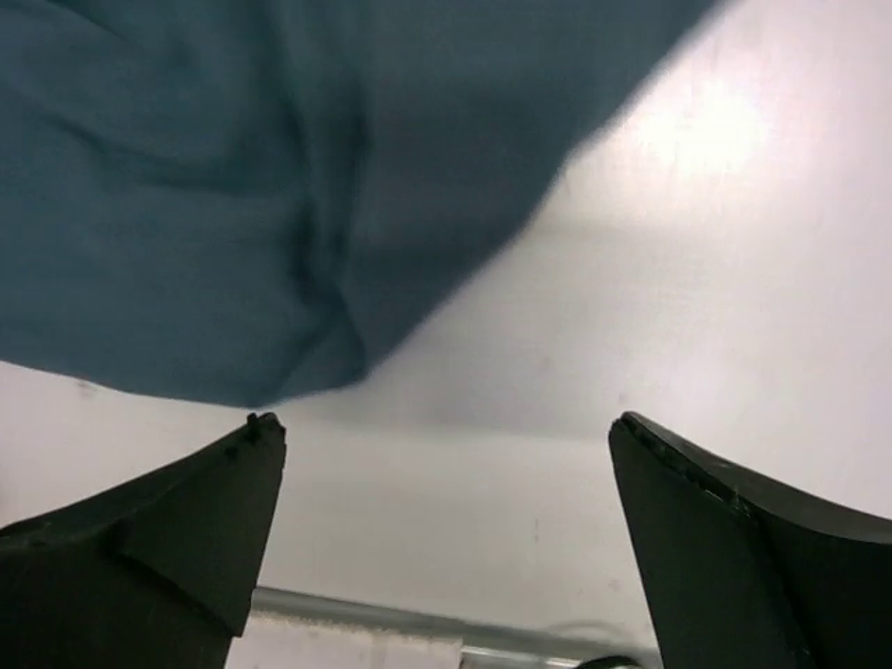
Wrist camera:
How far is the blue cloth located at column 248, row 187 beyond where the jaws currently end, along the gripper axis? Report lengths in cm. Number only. 12.2
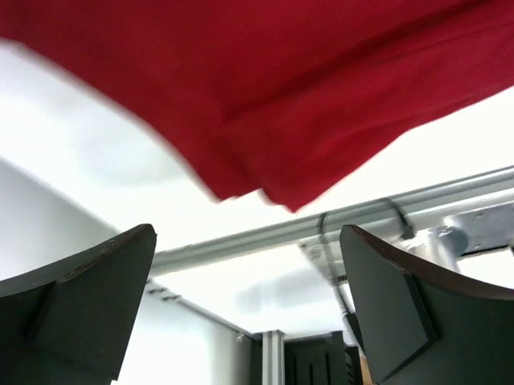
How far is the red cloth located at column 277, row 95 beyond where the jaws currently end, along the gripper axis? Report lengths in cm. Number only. 8.3
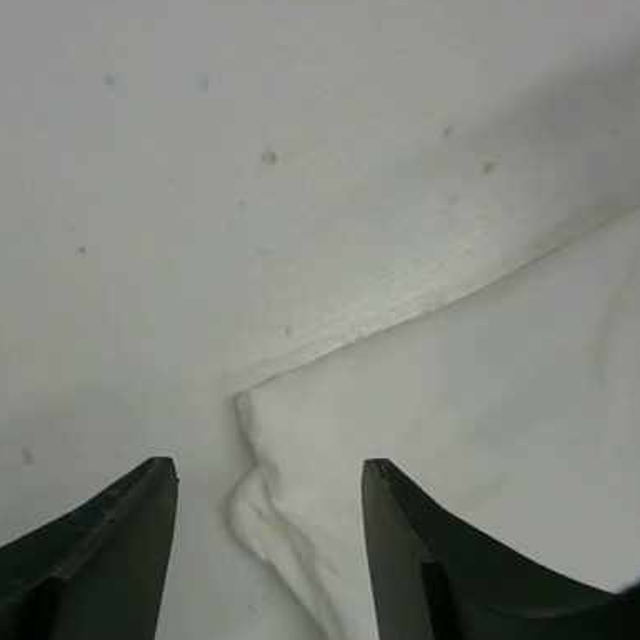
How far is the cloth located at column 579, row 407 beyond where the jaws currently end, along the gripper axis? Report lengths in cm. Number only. 11.3
